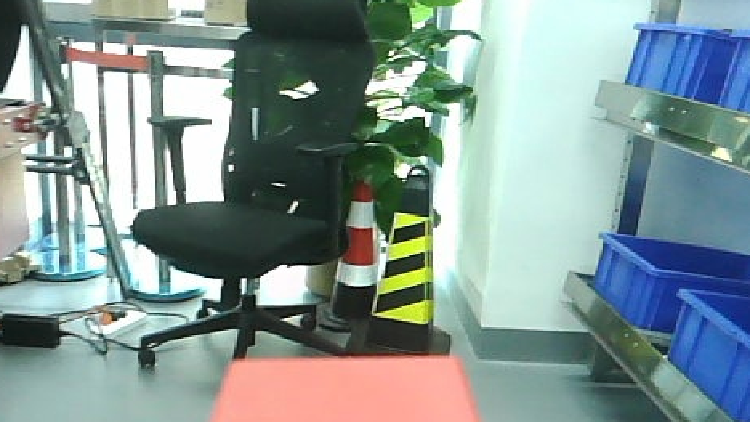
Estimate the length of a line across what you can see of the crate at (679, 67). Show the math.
True size ≈ 14.1 cm
Edge pixels: (675, 93), (686, 27)
Size in pixels = √((686 − 675)² + (93 − 27)²) = 67 px
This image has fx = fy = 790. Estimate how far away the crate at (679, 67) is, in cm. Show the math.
Depth = focal length × true size / size in pixels = 790 × 14.1 / 67 = 166.3 cm
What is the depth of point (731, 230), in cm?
229.9
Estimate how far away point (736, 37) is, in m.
1.531
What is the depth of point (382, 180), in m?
2.593
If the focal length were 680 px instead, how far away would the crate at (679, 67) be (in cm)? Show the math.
Depth = focal length × true size / size in pixels = 680 × 14.1 / 67 = 143.1 cm
